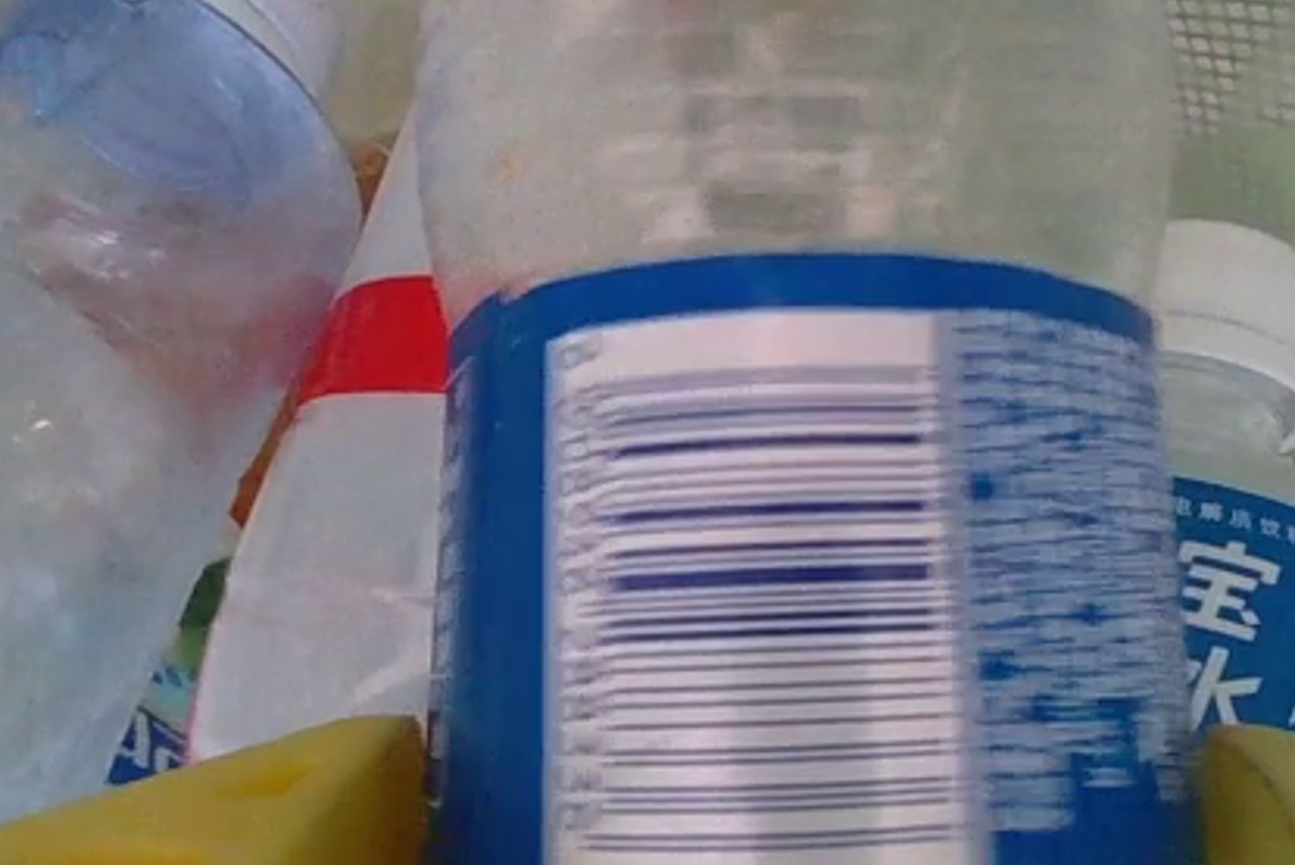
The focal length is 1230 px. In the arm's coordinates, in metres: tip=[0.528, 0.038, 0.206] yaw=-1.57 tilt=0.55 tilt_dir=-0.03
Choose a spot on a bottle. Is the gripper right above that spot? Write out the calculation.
Bottle: at (1234, 398)
Going straight down, the gripper lands at: (813, 782)
Gap right in the picture ≈ 0.052 m
Gap up in the picture ≈ 0.032 m
Picture right, in the arm's axes = (cos(yaw), sin(yaw)) = (cos(-1.57), sin(-1.57)) = (0.001, -1.000)
Picture up, in the arm's axes = (-sin(yaw), cos(yaw)) = (1.000, 0.001)
Move = gap right × picture right + gap up × picture up = 0.052 × (0.001, -1.000) + 0.032 × (1.000, 0.001) = (0.032, -0.052) m
Target = tip + move = (0.528, 0.038) + (0.032, -0.052) = (0.560, -0.014) m
Length of the move = √(0.032² + (-0.052)²) = 0.061 m
Lined up (within 0.02 m)? 0.061 ≥ 0.02, so no
